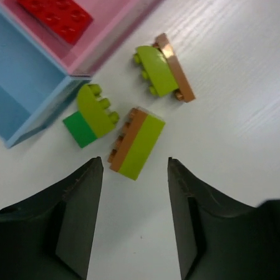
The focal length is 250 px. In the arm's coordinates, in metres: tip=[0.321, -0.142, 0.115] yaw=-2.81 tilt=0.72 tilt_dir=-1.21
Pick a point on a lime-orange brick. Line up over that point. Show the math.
Lime-orange brick: pixel (141, 144)
Where the gripper would land: (140, 140)
Offset right in the picture: about 0.001 m
Offset up in the picture: about -0.003 m
Picture right, in the arm's axes = (cos(yaw), sin(yaw)) = (cos(-2.81), sin(-2.81)) = (-0.946, -0.326)
Picture up, in the arm's axes = (-sin(yaw), cos(yaw)) = (0.326, -0.946)
Move = offset right * picture right + offset up * picture up = 0.001 * (-0.946, -0.326) + (-0.003) * (0.326, -0.946) = (-0.002, 0.003) m
New position = tip + move = (0.321, -0.142) + (-0.002, 0.003) = (0.319, -0.139) m
Length of the move = sqrt((-0.002)^2 + 0.003^2) = 0.004 m
Already lined up (within 0.02 m)? 0.004 < 0.02, so yes
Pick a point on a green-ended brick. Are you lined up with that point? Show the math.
Green-ended brick: pixel (90, 116)
Where the gripper would land: (140, 140)
Offset right in the picture: about -0.045 m
Offset up in the picture: about 0.023 m
Picture right, in the arm's axes = (cos(yaw), sin(yaw)) = (cos(-2.81), sin(-2.81)) = (-0.946, -0.326)
Picture up, in the arm's axes = (-sin(yaw), cos(yaw)) = (0.326, -0.946)
Move = offset right * picture right + offset up * picture up = -0.045 * (-0.946, -0.326) + 0.023 * (0.326, -0.946) = (0.050, -0.007) m
New position = tip + move = (0.321, -0.142) + (0.050, -0.007) = (0.371, -0.149) m
Length of the move = sqrt(0.050^2 + (-0.007)^2) = 0.050 m
Lined up (within 0.02 m)? 0.050 >= 0.02, so no
